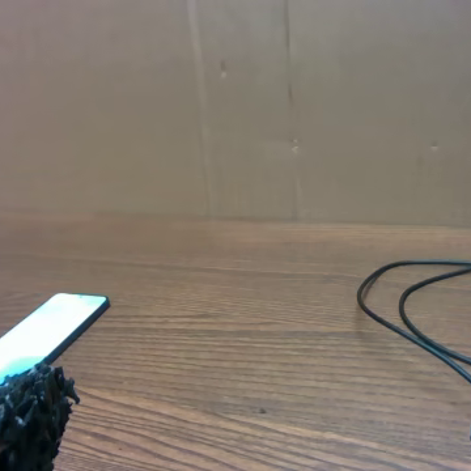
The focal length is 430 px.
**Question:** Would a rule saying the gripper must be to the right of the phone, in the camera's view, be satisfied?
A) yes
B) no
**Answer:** A

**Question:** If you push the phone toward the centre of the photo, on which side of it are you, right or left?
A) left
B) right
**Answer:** A

